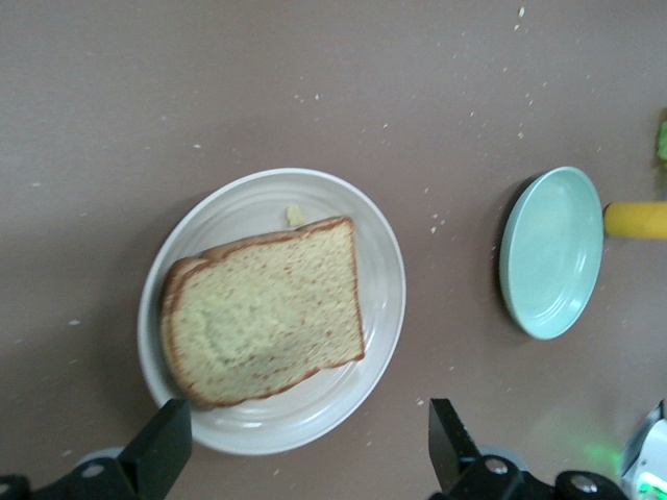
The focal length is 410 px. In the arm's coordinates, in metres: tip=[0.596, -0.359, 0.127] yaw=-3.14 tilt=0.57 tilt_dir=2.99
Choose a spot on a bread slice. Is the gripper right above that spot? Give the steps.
Bread slice: at (265, 311)
Going straight down, the gripper lands at: (226, 328)
Error right in the image ≈ 0.027 m
Error up in the image ≈ 0.006 m
Image right, in the arm's axes = (cos(yaw), sin(yaw)) = (cos(-3.14), sin(-3.14)) = (-1.000, -0.002)
Image up, in the arm's axes = (-sin(yaw), cos(yaw)) = (0.002, -1.000)
Move = error right * image right + error up * image up = 0.027 * (-1.000, -0.002) + 0.006 * (0.002, -1.000) = (-0.027, -0.006) m
Goal = tip + move = (0.596, -0.359) + (-0.027, -0.006) = (0.569, -0.365) m
Length of the move = sqrt((-0.027)^2 + (-0.006)^2) = 0.028 m
Lined up (within 0.02 m)? 0.028 >= 0.02, so no
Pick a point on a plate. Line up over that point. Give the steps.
Plate: at (250, 204)
Going straight down, the gripper lands at: (226, 328)
Error right in the image ≈ 0.025 m
Error up in the image ≈ 0.078 m
Image right, in the arm's axes = (cos(yaw), sin(yaw)) = (cos(-3.14), sin(-3.14)) = (-1.000, -0.002)
Image up, in the arm's axes = (-sin(yaw), cos(yaw)) = (0.002, -1.000)
Move = error right * image right + error up * image up = 0.025 * (-1.000, -0.002) + 0.078 * (0.002, -1.000) = (-0.025, -0.078) m
Goal = tip + move = (0.596, -0.359) + (-0.025, -0.078) = (0.571, -0.437) m
Length of the move = sqrt((-0.025)^2 + (-0.078)^2) = 0.082 m
Lined up before moving (within 0.02 m)? 0.082 >= 0.02, so no
